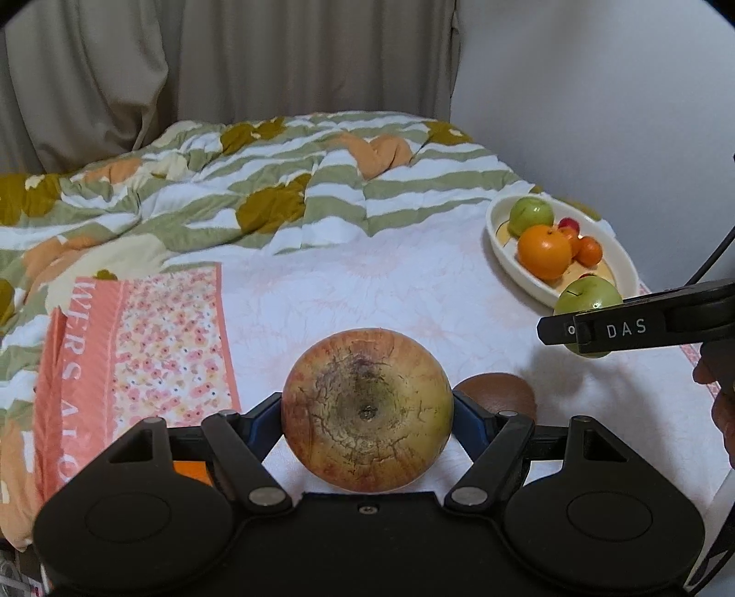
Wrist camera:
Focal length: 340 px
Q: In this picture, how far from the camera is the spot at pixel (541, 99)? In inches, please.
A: ~31.8 inches
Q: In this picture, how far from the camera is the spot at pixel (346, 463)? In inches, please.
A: ~4.6 inches
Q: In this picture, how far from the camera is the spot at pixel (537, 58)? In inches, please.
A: ~28.9 inches
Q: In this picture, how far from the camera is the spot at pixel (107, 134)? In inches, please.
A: ~31.8 inches
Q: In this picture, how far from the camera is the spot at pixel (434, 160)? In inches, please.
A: ~34.1 inches
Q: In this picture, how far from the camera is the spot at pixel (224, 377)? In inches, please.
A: ~9.5 inches
